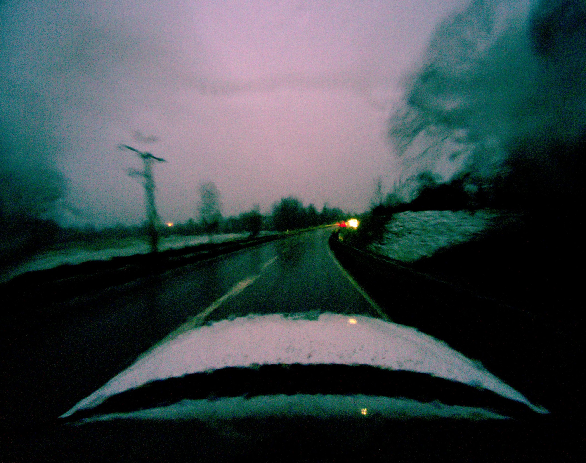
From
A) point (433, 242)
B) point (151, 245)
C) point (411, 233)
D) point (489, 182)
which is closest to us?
point (489, 182)

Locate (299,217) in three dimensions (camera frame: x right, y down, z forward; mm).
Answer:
(798, -3845, 65340)

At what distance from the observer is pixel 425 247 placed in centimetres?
2082

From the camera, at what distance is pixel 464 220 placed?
71.1ft

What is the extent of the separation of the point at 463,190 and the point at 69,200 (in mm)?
40359

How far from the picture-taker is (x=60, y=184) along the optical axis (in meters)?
9.22

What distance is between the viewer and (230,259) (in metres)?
16.9

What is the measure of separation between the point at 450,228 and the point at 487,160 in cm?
1750

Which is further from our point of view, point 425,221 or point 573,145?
point 425,221

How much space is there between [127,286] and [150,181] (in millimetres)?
16246

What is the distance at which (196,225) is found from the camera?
20.8 meters

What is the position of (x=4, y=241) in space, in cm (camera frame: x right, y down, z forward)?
(-993, 38, 745)

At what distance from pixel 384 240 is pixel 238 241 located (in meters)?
15.6

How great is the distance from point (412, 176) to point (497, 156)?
13.0ft

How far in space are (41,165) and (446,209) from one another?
30102 millimetres

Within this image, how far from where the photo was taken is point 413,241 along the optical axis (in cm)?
2201

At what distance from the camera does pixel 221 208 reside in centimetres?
2228

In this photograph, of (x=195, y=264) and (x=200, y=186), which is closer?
(x=195, y=264)

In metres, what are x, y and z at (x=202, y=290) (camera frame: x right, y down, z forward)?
(-2.49, 1.55, 5.74)

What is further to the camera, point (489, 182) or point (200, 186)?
point (200, 186)

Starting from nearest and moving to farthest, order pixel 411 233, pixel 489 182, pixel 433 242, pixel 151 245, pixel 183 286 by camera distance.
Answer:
pixel 183 286
pixel 489 182
pixel 151 245
pixel 433 242
pixel 411 233

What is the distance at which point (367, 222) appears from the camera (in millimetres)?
36774

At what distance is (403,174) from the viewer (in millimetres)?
10624
